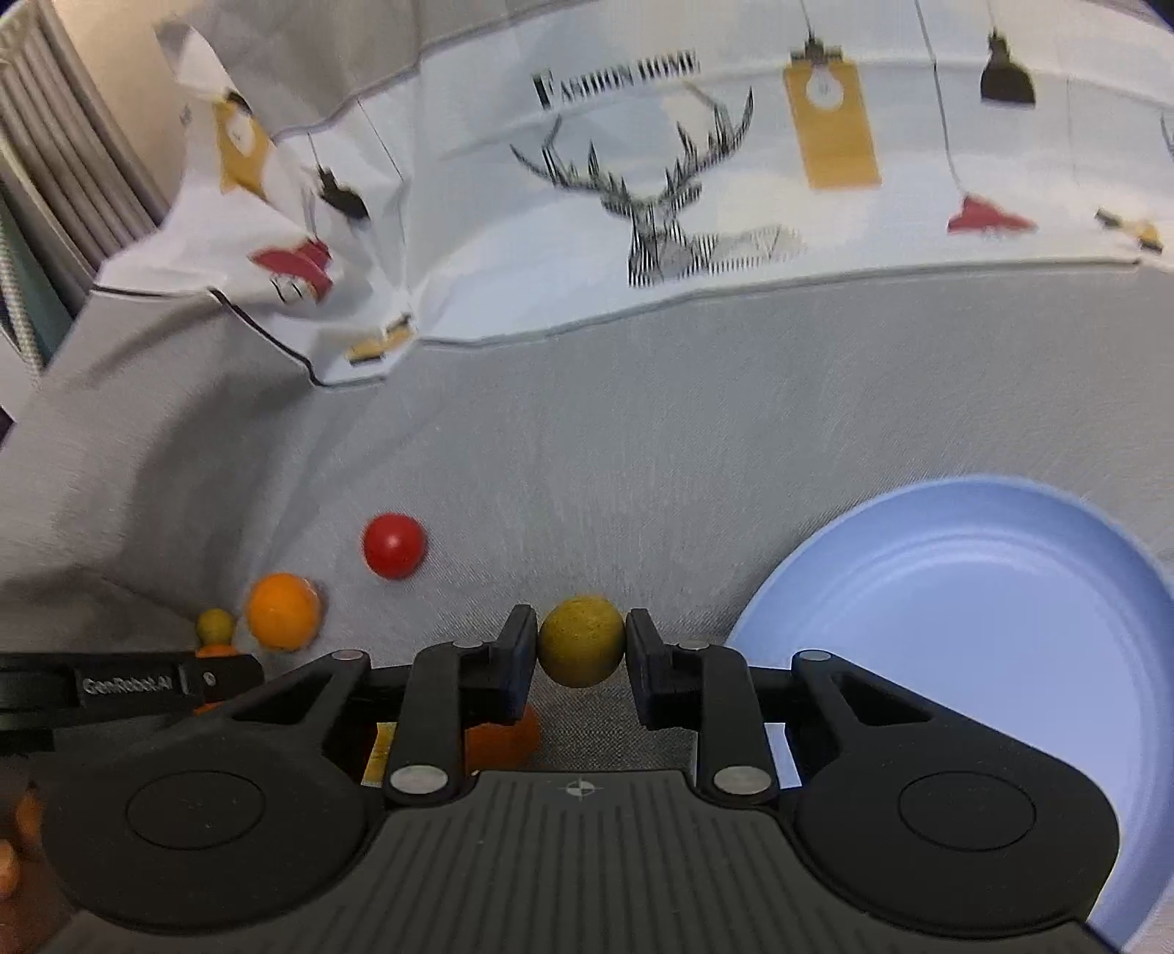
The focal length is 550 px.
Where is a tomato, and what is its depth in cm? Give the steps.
Pixel: (393, 545)
Endpoints: (390, 579), (398, 513)
Apparent span = sqrt((398 - 390)^2 + (579 - 513)^2) = 66 px
True span ≈ 3.2 cm
Depth = focal length * true span / apparent span = 550 * 3.2 / 66 = 26.7 cm
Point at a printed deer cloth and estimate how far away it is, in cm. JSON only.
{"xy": [661, 184], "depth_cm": 38.7}
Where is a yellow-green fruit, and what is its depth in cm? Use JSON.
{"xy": [580, 641], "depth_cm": 12.7}
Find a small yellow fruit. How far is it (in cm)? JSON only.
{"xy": [215, 624], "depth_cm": 26.7}
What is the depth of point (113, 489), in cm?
21.2
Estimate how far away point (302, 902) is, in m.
0.035
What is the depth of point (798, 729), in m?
0.081
